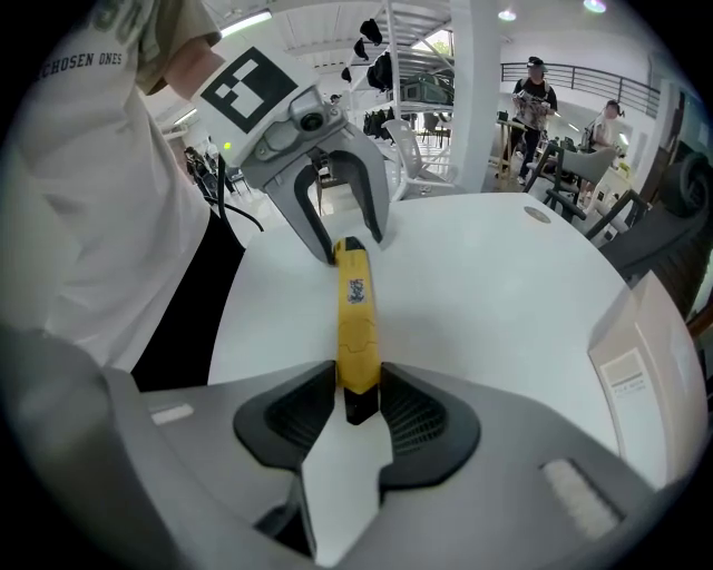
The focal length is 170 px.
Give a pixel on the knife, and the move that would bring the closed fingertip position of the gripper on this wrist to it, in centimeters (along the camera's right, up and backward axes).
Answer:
(357,317), offset (0.4, 2.4, -2.2)

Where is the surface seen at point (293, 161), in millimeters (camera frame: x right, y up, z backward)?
(-58, 103, -121)

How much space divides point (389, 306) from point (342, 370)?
6.6cm

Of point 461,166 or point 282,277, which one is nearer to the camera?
point 282,277

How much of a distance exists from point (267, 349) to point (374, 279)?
11.8cm

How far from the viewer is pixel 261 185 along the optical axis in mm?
121

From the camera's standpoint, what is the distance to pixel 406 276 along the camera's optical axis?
0.540ft

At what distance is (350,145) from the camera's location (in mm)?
121

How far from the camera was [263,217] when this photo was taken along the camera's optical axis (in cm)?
179.0

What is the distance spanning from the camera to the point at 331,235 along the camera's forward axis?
0.737 feet

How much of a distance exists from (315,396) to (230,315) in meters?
0.142

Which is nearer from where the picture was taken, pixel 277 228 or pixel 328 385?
pixel 328 385

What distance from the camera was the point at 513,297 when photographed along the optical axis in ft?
0.427

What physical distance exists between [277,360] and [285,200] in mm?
138

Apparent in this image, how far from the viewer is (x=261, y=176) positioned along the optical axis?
0.383 ft

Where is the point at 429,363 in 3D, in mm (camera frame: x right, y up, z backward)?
(49, -60, -108)

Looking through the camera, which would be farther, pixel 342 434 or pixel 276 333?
pixel 276 333

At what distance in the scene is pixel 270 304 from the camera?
0.524 feet
